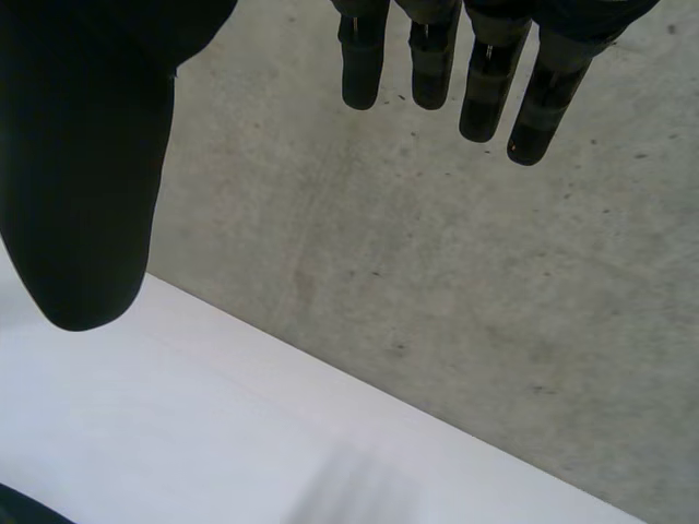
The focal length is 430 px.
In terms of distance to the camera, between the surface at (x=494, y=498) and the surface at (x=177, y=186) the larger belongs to the surface at (x=177, y=186).
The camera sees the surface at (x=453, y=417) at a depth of 64.3 cm.
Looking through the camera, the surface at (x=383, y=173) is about 64.0 cm away.
